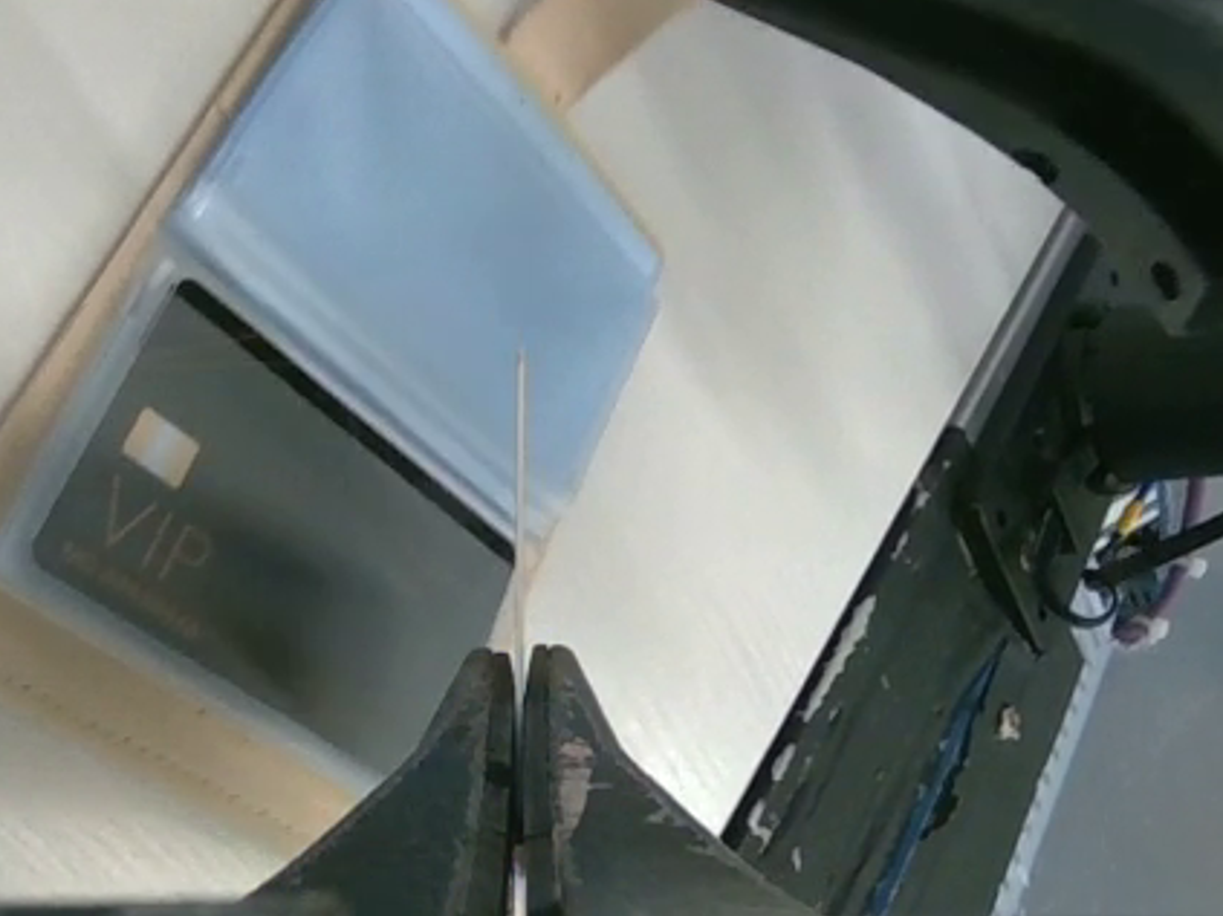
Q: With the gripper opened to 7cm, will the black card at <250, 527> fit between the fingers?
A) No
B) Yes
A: B)
